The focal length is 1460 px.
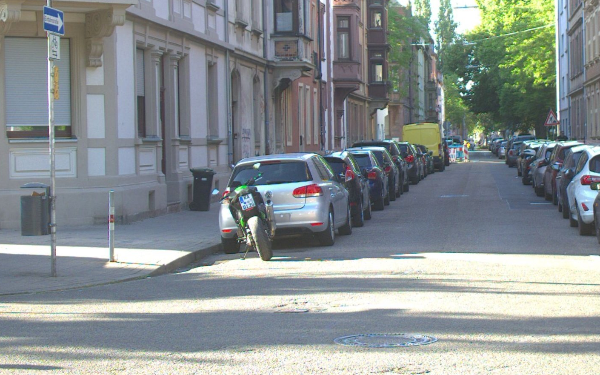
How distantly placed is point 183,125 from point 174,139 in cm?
151

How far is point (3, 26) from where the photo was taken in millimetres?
24926

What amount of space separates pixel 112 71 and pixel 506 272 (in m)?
10.7

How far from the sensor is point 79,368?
404 inches

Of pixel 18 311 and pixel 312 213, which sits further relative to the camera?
pixel 312 213

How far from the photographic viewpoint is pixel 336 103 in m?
62.7

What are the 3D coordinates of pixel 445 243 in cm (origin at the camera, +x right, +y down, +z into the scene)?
(232, 89, 2321)

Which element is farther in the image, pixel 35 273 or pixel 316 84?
pixel 316 84

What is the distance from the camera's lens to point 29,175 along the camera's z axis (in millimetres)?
25692

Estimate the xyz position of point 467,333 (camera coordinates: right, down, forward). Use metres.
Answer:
(1.35, 1.17, 11.77)

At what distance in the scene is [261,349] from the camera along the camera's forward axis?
1104cm

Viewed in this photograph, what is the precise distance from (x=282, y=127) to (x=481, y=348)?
3460 centimetres

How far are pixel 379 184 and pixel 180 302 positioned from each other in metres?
13.6

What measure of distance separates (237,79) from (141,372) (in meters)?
28.1

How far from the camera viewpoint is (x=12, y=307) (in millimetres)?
15364

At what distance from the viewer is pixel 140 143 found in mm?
27552

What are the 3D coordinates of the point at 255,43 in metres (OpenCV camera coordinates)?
(-1.24, -4.01, 40.83)

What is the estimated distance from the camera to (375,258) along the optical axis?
2058 cm

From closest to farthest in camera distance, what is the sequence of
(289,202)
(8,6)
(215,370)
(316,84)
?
1. (215,370)
2. (289,202)
3. (8,6)
4. (316,84)

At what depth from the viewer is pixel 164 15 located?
95.5 ft

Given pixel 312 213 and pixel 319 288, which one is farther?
pixel 312 213

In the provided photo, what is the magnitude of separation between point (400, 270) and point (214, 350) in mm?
7474

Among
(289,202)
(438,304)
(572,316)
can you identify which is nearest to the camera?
(572,316)
